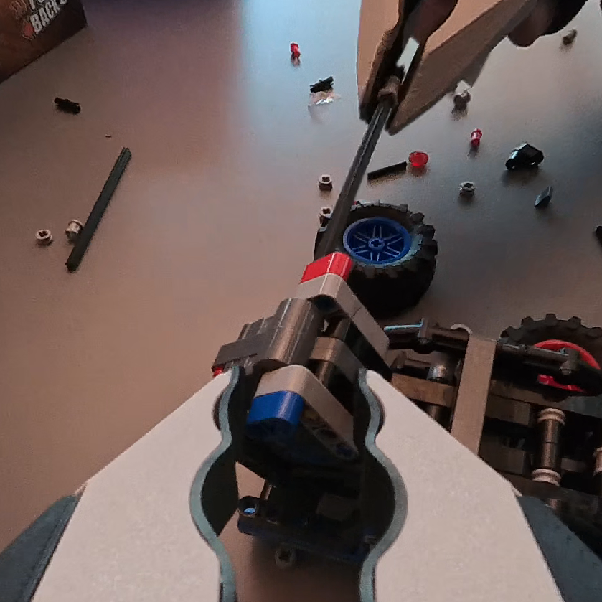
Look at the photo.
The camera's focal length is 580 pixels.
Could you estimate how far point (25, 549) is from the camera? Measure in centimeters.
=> Its depth is about 8 cm.
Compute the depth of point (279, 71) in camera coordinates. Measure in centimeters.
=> Estimated at 42 cm.
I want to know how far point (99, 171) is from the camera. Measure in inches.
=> That's 14 in.
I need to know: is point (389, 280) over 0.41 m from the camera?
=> No
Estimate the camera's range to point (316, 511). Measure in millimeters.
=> It's about 169 mm away.
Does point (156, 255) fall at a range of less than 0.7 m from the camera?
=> Yes
